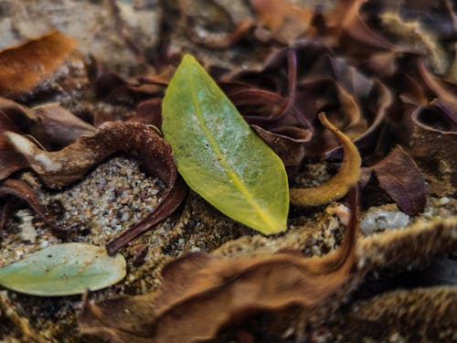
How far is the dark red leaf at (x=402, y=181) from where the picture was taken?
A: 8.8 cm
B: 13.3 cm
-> B
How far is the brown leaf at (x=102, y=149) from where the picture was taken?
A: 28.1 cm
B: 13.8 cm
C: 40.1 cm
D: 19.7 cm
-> B
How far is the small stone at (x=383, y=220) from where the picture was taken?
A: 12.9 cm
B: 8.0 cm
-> A
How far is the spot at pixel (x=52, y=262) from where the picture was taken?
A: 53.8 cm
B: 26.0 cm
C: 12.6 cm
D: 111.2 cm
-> C
